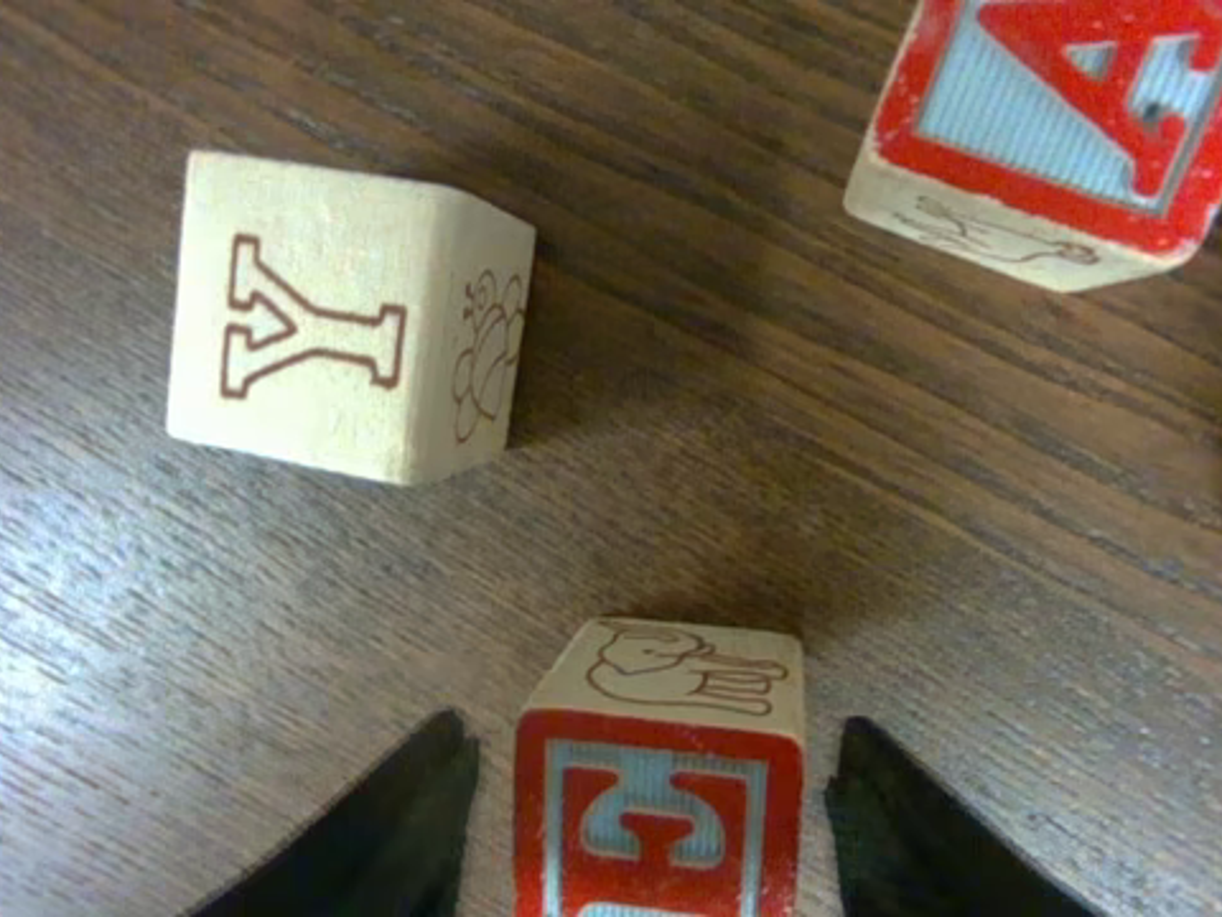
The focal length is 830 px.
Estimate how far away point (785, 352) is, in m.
0.107
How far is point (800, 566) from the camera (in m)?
0.110
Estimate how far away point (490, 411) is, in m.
0.102
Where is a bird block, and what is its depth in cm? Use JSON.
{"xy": [352, 271], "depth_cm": 8.2}
